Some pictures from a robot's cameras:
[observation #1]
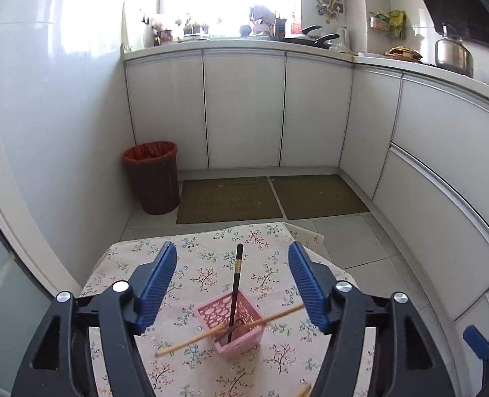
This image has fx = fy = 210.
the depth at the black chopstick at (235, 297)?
Its depth is about 27.6 cm.
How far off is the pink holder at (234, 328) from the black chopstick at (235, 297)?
4.6 cm or so.
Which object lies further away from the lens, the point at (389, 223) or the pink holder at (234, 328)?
Looks like the point at (389, 223).
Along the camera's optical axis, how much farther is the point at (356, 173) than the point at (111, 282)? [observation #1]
I'd say 69.6 cm.
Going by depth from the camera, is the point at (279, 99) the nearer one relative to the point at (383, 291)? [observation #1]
No
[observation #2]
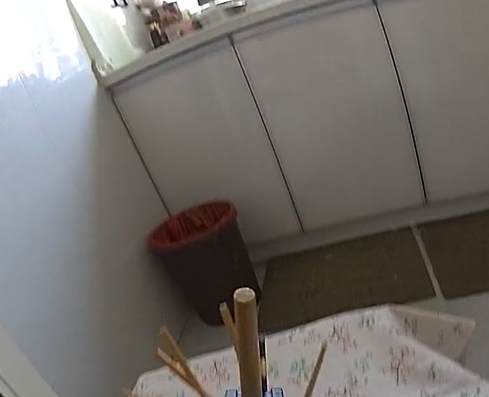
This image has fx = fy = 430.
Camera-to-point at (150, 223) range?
126.4 cm or so.
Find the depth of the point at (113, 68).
Approximately 124.3 cm.
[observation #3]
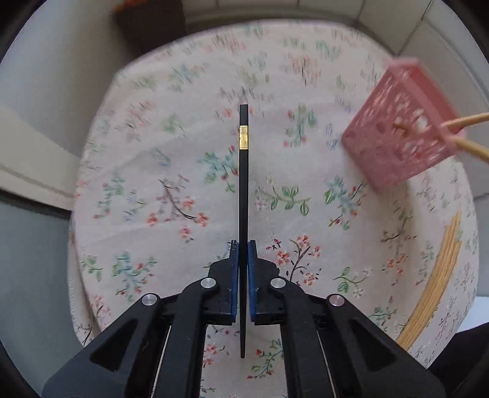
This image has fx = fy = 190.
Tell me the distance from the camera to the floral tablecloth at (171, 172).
Depth: 16.4 cm.
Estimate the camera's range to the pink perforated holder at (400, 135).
Roughly 10.7 cm.
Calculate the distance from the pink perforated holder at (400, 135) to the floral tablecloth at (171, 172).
The distance is about 20.5 cm.
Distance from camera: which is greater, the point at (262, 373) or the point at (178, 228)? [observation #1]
That's the point at (178, 228).
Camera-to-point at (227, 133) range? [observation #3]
Depth: 17.1 cm.
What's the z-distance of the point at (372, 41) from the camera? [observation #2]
About 107.4 cm.
